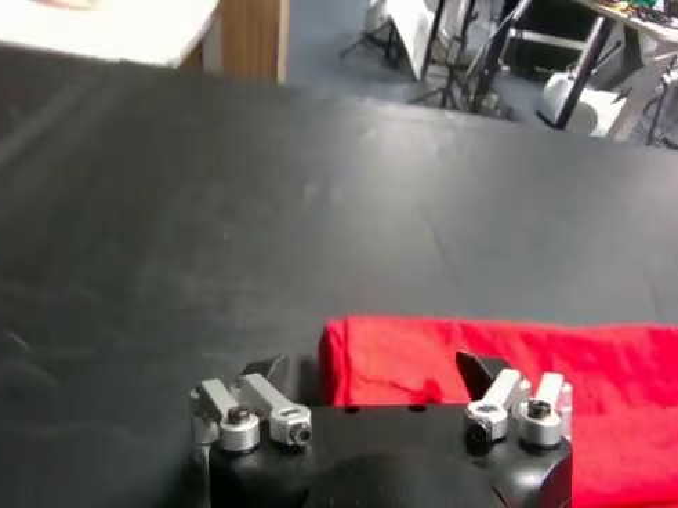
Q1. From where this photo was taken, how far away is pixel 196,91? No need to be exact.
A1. 493 millimeters

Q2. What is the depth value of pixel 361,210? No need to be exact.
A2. 373 millimeters

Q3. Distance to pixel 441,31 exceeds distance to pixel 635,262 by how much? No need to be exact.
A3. 2610 millimeters

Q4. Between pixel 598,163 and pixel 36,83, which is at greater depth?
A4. pixel 598,163

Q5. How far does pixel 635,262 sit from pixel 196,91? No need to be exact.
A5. 462 millimeters

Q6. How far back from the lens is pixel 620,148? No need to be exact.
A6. 563 millimeters

